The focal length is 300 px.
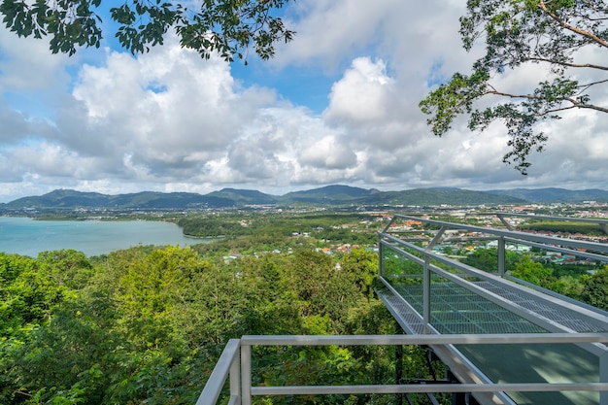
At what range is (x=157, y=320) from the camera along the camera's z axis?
36.0 feet

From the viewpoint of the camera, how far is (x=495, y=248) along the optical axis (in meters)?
3.69

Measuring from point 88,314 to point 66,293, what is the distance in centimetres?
740

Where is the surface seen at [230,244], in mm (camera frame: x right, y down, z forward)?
(-13236, 7538, 53281)

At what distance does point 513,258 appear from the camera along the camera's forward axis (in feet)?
11.3

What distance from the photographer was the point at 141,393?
423cm

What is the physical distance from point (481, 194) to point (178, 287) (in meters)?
40.2

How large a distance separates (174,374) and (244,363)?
333 centimetres

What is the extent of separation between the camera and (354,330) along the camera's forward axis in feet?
54.1

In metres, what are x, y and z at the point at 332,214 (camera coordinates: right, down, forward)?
(6.81, 2.77, 70.12)

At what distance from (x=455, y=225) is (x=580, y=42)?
6.22m

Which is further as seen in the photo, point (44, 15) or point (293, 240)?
point (293, 240)

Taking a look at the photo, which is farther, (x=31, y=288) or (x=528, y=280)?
(x=31, y=288)

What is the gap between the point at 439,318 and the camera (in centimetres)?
268

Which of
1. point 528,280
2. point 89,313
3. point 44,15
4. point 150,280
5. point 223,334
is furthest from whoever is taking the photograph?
point 150,280

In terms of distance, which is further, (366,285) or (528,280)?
(366,285)

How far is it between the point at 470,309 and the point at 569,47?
22.7 ft

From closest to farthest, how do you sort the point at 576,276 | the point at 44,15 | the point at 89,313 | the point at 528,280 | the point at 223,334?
1. the point at 44,15
2. the point at 576,276
3. the point at 528,280
4. the point at 89,313
5. the point at 223,334

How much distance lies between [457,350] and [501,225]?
106 inches

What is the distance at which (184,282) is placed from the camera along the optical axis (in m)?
19.6

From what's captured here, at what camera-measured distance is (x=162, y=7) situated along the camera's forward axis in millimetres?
2193

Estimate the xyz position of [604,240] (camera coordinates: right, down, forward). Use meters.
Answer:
(3.25, 0.41, 3.19)

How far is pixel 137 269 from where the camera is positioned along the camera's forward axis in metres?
20.6
